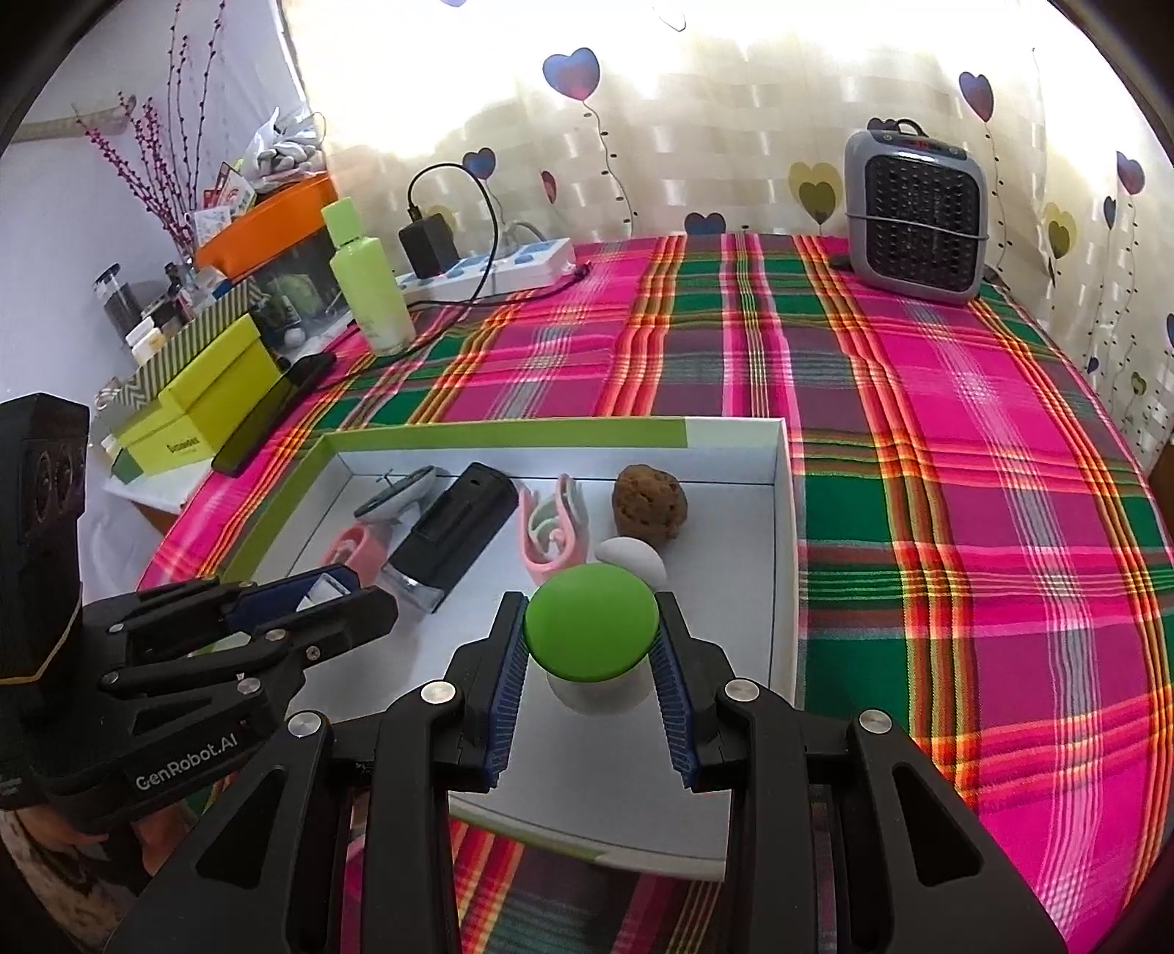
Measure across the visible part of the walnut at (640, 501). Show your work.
True size ~ 2.7 cm
Edges: (613, 491), (685, 519)
Apparent size = sqrt((685 - 613)**2 + (519 - 491)**2) = 77 px
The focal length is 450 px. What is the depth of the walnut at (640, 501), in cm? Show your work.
Distance from the camera = focal length * true size / apparent size = 450 * 2.7 / 77 = 15.8 cm
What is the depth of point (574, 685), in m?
0.10
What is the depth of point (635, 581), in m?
0.11
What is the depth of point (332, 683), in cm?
15.8
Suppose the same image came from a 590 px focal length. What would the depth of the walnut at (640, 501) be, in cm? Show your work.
Distance from the camera = focal length * true size / apparent size = 590 * 2.7 / 77 = 20.7 cm
